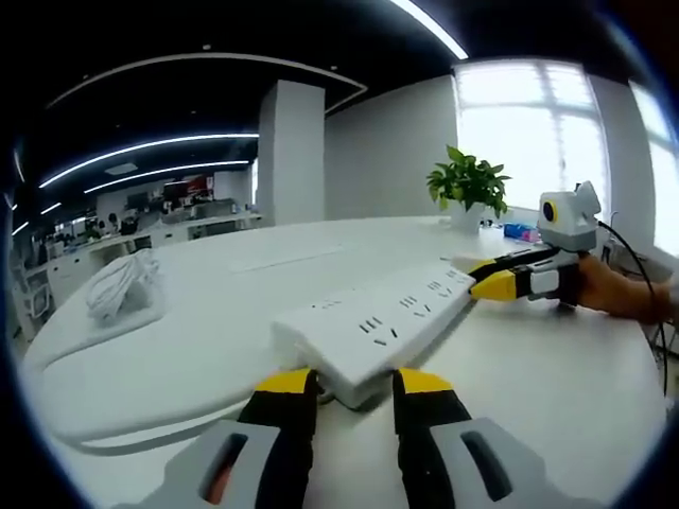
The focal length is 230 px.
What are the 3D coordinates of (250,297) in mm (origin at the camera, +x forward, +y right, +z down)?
(247, -116, 38)

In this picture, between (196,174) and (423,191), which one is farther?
(196,174)

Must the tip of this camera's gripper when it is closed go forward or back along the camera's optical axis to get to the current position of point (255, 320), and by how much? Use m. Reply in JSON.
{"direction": "forward", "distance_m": 0.073}

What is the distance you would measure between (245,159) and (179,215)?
3120mm

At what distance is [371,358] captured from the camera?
0.344 ft

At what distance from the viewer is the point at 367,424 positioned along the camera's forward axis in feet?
0.313

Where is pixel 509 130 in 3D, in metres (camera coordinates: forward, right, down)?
(1.528, 1.625, -1.365)

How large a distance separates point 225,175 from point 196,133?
136.5 cm

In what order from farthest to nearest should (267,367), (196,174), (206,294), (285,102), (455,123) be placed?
1. (196,174)
2. (285,102)
3. (455,123)
4. (206,294)
5. (267,367)

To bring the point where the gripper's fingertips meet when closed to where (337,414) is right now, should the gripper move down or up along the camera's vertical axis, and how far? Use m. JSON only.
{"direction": "down", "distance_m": 0.030}

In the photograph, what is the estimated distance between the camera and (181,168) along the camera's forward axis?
149.53 inches

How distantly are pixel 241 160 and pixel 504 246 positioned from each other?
5.518 meters

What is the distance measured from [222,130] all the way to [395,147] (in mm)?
3449

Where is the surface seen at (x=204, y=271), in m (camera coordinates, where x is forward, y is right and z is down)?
(0.338, -0.256, 0.011)

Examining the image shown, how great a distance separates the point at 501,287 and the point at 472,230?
72.5cm

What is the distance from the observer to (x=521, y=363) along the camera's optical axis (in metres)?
0.121

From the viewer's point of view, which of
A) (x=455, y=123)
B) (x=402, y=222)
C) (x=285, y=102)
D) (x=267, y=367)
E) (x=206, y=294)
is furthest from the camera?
(x=285, y=102)

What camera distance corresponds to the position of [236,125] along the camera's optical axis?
3361 millimetres

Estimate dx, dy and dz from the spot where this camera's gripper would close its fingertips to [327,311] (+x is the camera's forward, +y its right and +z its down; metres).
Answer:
(0.012, -0.011, -0.022)

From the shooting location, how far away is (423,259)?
40.6 cm

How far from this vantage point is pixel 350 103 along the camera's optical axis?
3.020 meters

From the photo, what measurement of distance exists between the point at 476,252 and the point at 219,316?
19.89 inches

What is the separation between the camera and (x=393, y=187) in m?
2.833

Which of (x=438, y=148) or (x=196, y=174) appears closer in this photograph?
(x=438, y=148)

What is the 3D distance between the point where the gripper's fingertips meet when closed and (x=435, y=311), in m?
0.072

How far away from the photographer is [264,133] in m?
2.482

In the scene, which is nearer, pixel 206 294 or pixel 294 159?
pixel 206 294
